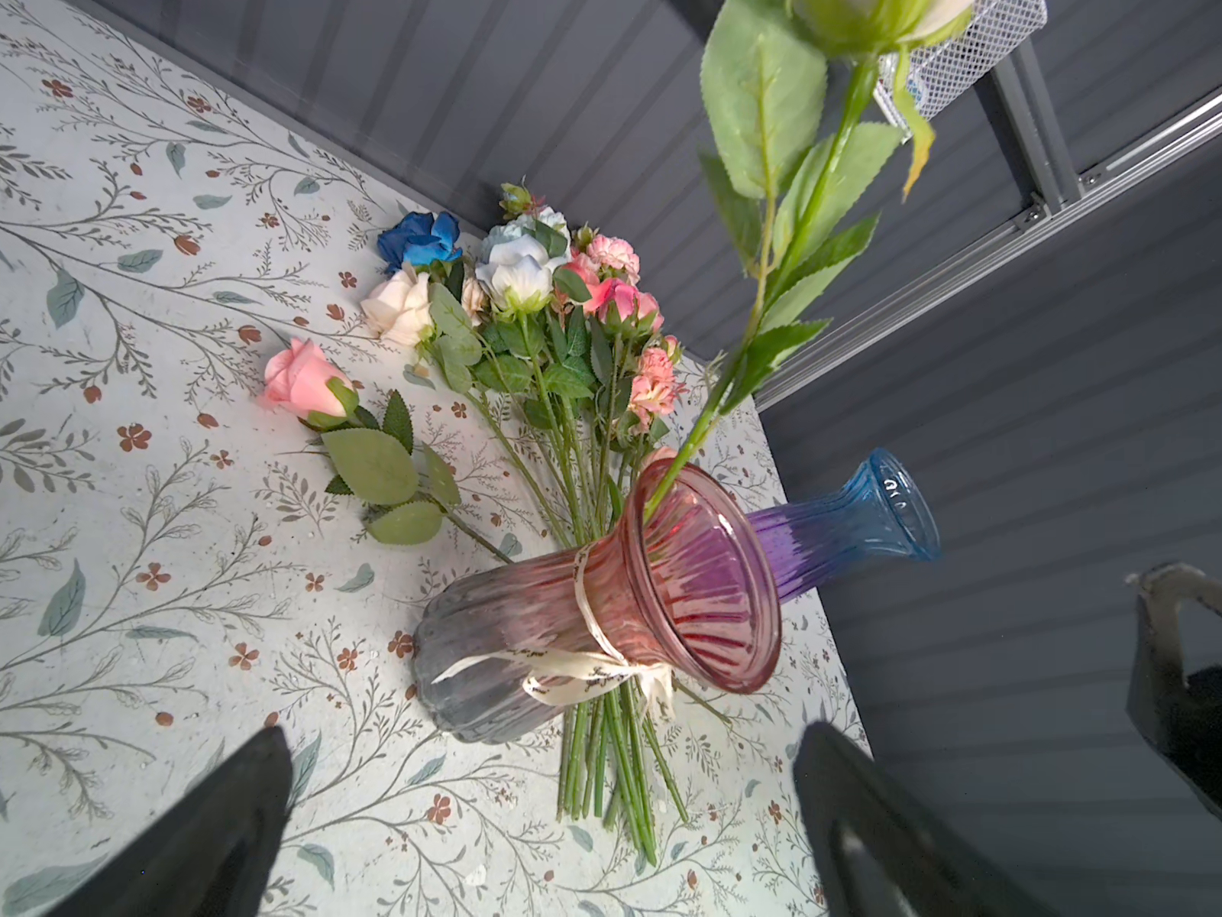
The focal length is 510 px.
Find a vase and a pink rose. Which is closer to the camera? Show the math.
Vase: at (677, 575), depth ≈ 27.1 cm
Pink rose: at (295, 374), depth ≈ 33.1 cm
Depths: 27.1 < 33.1
Answer: vase
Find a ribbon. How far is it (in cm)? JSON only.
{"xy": [596, 673], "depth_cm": 23.8}
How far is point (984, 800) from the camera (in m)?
0.618
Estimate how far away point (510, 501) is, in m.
0.462
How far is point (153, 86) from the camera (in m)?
0.406
